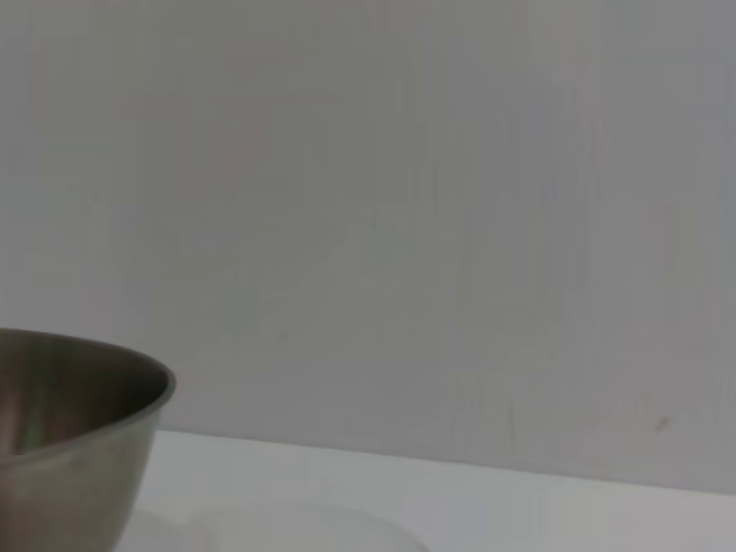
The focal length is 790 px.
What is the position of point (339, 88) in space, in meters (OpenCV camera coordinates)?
(-0.017, -0.110, 0.461)

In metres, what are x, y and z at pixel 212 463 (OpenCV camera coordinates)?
(-0.095, 0.115, 0.487)

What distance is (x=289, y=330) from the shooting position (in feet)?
1.640

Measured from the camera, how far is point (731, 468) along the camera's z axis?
0.464 metres

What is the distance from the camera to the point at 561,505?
448 mm

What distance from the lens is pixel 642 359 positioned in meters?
0.460

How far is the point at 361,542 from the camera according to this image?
0.398 metres

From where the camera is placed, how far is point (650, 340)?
1.499ft

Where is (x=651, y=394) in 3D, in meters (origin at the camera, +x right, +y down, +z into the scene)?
(0.165, 0.069, 0.463)

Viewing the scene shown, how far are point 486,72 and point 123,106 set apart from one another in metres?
0.223

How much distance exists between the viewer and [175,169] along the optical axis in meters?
0.493

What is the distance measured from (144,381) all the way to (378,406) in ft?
0.688

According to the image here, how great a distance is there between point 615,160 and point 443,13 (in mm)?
125

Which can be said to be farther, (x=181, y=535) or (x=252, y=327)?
(x=252, y=327)

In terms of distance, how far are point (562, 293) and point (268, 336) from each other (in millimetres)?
184

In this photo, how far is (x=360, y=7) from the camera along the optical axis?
1.472 feet

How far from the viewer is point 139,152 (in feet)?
1.625

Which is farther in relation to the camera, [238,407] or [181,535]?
[238,407]

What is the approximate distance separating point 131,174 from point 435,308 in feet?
0.683

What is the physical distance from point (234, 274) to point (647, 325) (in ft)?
0.819
